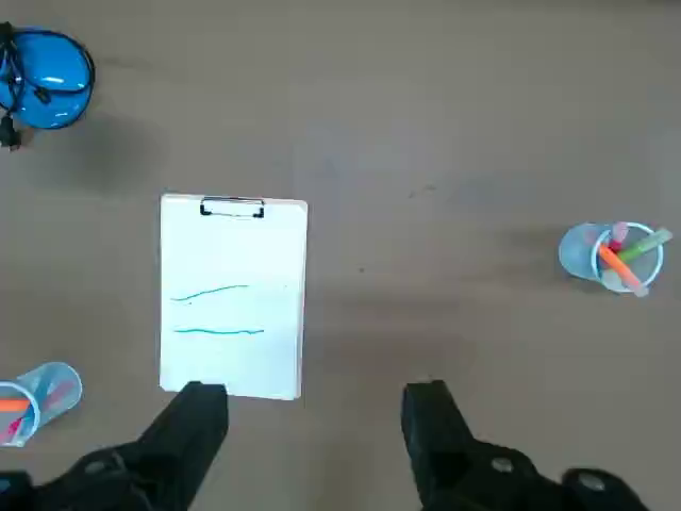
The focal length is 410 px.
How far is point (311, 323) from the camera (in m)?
0.633
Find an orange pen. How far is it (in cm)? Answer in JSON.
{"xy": [609, 256], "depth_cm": 53.2}
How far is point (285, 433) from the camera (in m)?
0.656
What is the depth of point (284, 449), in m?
0.660
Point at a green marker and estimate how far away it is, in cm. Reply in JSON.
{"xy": [661, 236], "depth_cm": 49.3}
